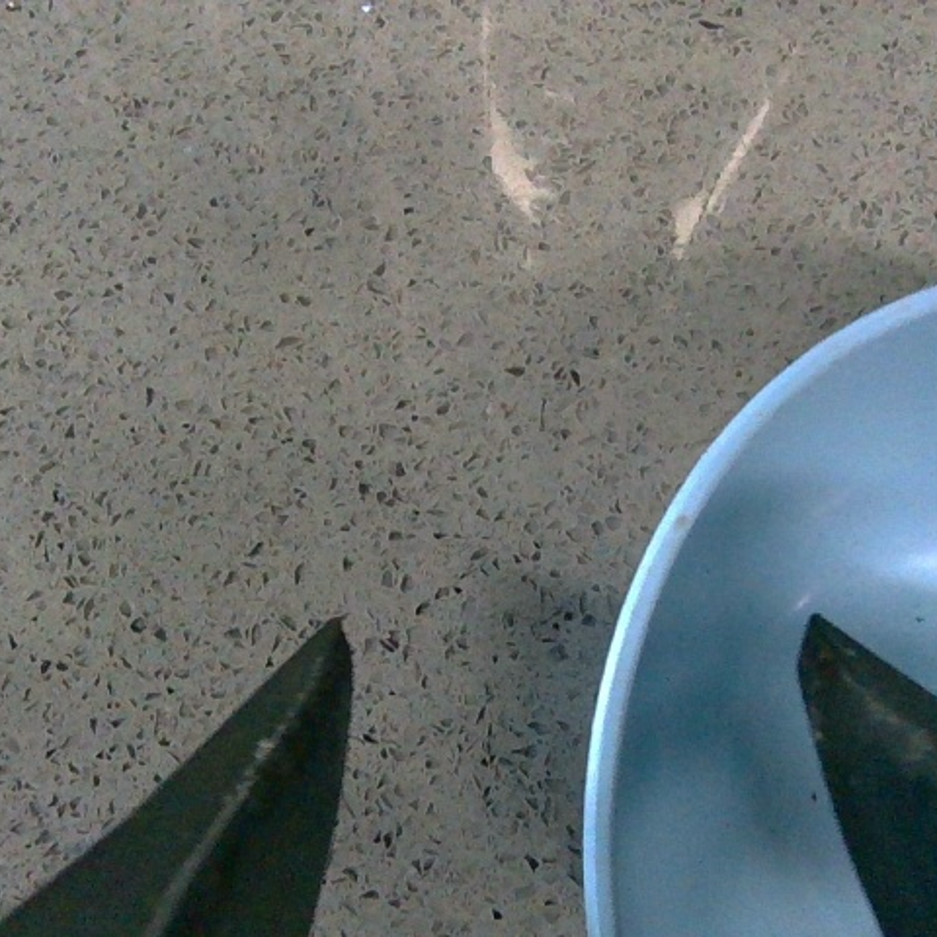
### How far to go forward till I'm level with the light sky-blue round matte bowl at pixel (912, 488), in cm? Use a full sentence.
The fingertips would draw level with the light sky-blue round matte bowl at pixel (912, 488) after a forward move of 3.2cm.

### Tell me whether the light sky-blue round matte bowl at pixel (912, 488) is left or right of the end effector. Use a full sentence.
The light sky-blue round matte bowl at pixel (912, 488) lies to the gripper's right.

